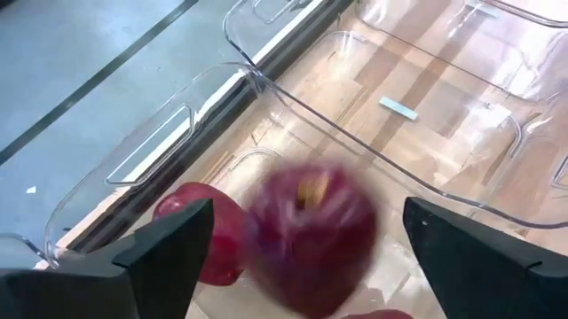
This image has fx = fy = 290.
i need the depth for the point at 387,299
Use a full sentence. Looking through the camera, the point at 387,299 is about 22.6cm away.
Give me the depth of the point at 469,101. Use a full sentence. The range from the camera to the point at 469,101 is 28.6cm.
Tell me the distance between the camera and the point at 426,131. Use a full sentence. In camera coordinates, the point at 426,131 has a depth of 27.9cm.
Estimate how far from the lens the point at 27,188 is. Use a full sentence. The picture puts the point at 27,188 at a depth of 130.7cm.
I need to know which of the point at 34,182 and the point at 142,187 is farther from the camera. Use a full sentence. Out of the point at 34,182 and the point at 142,187, the one further from the camera is the point at 34,182.
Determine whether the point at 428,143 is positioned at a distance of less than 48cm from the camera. yes
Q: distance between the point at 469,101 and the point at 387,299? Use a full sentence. The distance separating the point at 469,101 and the point at 387,299 is roughly 20.8cm.
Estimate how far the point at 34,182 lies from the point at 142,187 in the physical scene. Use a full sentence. The distance of the point at 142,187 from the point at 34,182 is about 146.3cm.
